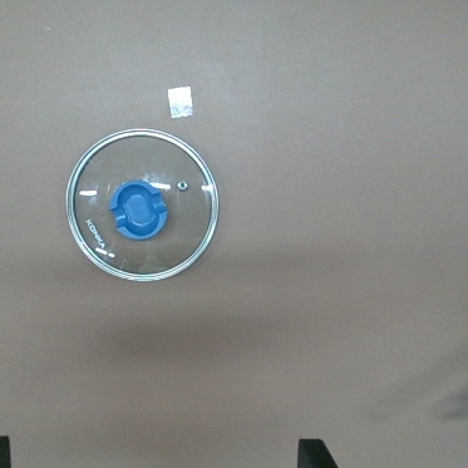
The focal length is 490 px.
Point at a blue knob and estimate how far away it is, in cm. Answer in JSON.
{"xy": [137, 205], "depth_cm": 50.1}
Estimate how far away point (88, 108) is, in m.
0.53
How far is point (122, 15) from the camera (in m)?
0.51
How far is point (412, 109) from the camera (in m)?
0.53
